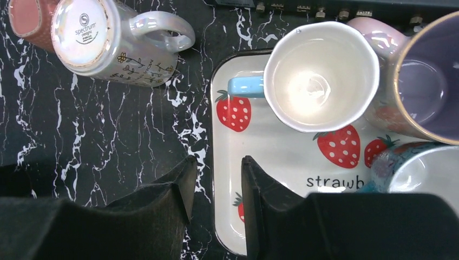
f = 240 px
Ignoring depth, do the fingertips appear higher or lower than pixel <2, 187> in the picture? The fingertips are higher in the picture.
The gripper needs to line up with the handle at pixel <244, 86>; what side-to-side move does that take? Probably 2.1 centimetres to the right.
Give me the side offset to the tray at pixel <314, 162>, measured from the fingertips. It comes to 11.3 centimetres to the right.
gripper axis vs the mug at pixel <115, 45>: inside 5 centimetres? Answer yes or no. No
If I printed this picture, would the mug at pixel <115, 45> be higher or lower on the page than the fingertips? The mug at pixel <115, 45> is higher in the picture.
